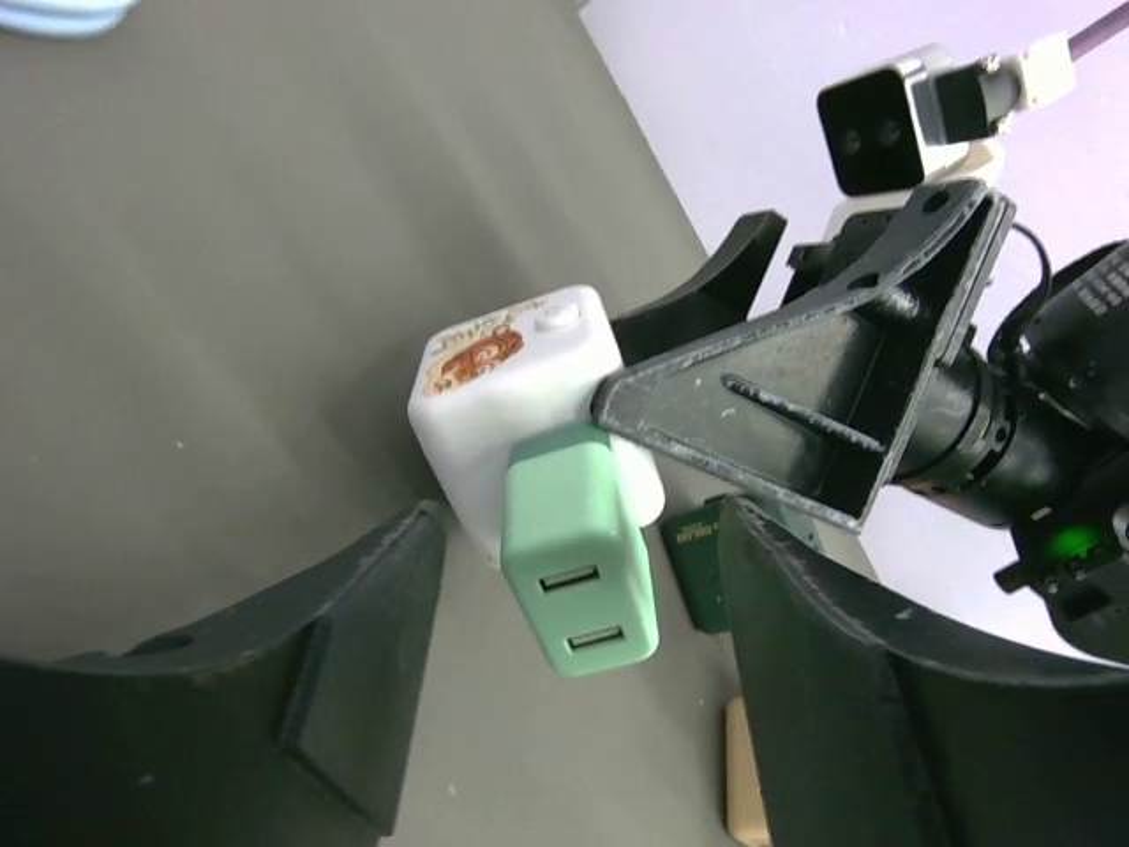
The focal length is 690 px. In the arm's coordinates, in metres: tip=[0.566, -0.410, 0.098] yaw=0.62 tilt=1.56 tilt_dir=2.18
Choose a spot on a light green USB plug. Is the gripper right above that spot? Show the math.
Light green USB plug: pixel (574, 551)
Going straight down, the gripper lands at: (577, 513)
Offset right in the picture ≈ 0.000 m
Offset up in the picture ≈ -0.009 m
Picture right, in the arm's axes = (cos(yaw), sin(yaw)) = (cos(0.62), sin(0.62)) = (0.814, 0.581)
Picture up, in the arm's axes = (-sin(yaw), cos(yaw)) = (-0.581, 0.814)
Move = offset right × picture right + offset up × picture up = 0.000 × (0.814, 0.581) + (-0.009) × (-0.581, 0.814) = (0.005, -0.007) m
Target = tip + move = (0.566, -0.410) + (0.005, -0.007) = (0.571, -0.417) m
Distance to move = √(0.005² + (-0.007)²) = 0.009 m
Lined up (within 0.02 m)? 0.009 < 0.02, so yes
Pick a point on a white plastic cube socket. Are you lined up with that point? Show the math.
White plastic cube socket: pixel (512, 374)
Going straight down, the gripper lands at: (577, 513)
Offset right in the picture ≈ -0.013 m
Offset up in the picture ≈ 0.038 m
Picture right, in the arm's axes = (cos(yaw), sin(yaw)) = (cos(0.62), sin(0.62)) = (0.814, 0.581)
Picture up, in the arm's axes = (-sin(yaw), cos(yaw)) = (-0.581, 0.814)
Move = offset right × picture right + offset up × picture up = -0.013 × (0.814, 0.581) + 0.038 × (-0.581, 0.814) = (-0.033, 0.023) m
Target = tip + move = (0.566, -0.410) + (-0.033, 0.023) = (0.533, -0.387) m
Distance to move = √((-0.033)² + 0.023²) = 0.040 m
Lined up (within 0.02 m)? 0.040 ≥ 0.02, so no
